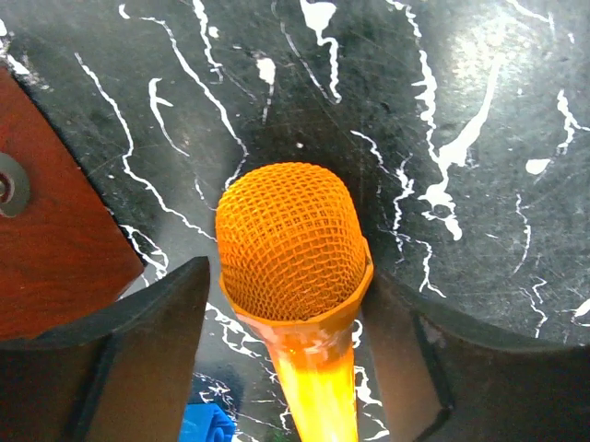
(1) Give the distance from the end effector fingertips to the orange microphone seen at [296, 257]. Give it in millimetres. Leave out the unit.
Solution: 52
